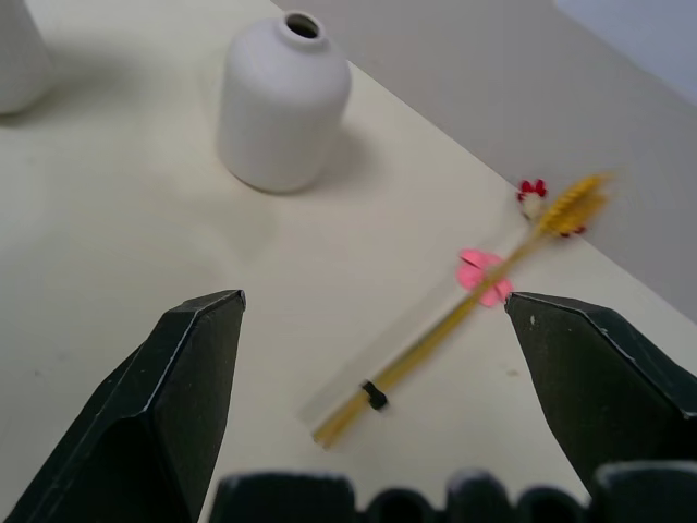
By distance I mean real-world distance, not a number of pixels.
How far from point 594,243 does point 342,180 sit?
248mm

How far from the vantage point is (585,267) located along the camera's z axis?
14.79 inches

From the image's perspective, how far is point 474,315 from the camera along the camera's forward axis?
0.999 feet

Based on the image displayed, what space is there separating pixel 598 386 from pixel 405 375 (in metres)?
0.197

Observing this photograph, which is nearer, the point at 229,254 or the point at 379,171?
the point at 229,254

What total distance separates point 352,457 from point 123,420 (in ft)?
0.630

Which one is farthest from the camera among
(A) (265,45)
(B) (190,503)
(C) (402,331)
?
(C) (402,331)

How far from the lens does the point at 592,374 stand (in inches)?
2.86

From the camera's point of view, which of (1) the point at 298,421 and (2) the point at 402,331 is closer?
(1) the point at 298,421

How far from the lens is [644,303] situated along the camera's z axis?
386 mm

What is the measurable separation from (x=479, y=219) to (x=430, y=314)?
111 millimetres

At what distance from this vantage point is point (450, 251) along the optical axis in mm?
327

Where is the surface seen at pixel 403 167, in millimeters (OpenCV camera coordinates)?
(49, -77, 356)

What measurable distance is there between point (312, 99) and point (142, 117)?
124mm

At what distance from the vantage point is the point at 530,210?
0.384 m

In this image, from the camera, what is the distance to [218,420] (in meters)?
0.080

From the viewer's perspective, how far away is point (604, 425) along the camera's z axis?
7.0 centimetres

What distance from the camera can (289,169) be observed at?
27.8 cm

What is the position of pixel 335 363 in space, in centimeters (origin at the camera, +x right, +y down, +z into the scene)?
(-0.5, 6.0, 24.9)

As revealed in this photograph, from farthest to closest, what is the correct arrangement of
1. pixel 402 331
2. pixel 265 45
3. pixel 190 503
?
1. pixel 402 331
2. pixel 265 45
3. pixel 190 503

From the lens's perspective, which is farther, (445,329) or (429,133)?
(429,133)

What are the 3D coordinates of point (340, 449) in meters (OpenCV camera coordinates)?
(-0.002, 0.100, 0.226)

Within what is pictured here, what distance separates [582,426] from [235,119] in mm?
227
